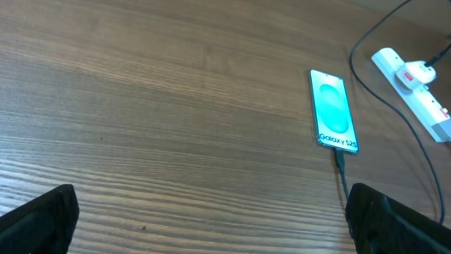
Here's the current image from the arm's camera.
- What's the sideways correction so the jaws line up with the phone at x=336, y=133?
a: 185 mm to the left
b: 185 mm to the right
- b
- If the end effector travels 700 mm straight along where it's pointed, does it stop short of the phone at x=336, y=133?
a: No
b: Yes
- a
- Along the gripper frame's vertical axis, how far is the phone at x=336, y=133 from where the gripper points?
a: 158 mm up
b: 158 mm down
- b
